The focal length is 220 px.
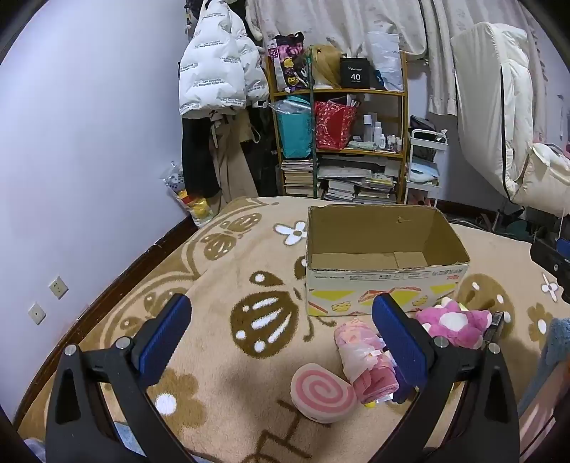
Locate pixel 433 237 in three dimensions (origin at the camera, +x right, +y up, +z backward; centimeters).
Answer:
(28.4, -0.9, -34.2)

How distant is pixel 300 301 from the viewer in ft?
1.136

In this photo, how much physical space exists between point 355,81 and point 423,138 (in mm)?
424

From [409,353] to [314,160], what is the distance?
41.60 inches

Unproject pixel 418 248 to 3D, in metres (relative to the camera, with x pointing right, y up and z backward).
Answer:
(0.276, -0.032, -0.383)

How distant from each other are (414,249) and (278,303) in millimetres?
289

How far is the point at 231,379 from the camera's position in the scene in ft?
0.802

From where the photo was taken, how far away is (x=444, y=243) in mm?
302

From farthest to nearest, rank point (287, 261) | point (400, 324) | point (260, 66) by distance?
point (260, 66) > point (287, 261) > point (400, 324)

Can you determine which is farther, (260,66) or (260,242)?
(260,66)

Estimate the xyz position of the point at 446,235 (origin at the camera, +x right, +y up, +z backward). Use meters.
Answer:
(0.278, -0.006, -0.294)

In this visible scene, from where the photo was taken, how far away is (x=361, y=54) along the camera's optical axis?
78.9 cm

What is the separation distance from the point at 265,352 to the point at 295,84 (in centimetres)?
112.5

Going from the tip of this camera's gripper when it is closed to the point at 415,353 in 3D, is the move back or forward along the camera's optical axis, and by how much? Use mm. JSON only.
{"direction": "back", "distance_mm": 70}

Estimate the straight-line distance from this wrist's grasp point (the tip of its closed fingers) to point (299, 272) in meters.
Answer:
0.267

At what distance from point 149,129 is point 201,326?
1.134 metres

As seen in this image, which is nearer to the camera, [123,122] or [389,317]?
[389,317]

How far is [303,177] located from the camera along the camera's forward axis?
1160 millimetres

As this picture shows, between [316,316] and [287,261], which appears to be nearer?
[316,316]

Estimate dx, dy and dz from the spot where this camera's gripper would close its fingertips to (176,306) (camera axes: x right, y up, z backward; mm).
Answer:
(-48, 1, 42)

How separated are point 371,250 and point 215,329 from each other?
31.7cm

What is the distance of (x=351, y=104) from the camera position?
0.901 m

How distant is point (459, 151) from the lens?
959 millimetres

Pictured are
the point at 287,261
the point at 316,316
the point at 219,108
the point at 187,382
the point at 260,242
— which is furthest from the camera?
the point at 219,108

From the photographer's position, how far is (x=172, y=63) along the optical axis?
0.918 meters

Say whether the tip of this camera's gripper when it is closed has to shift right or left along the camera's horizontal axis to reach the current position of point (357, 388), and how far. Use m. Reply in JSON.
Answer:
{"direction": "right", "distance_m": 0.079}

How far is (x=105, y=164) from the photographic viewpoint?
2.587 ft
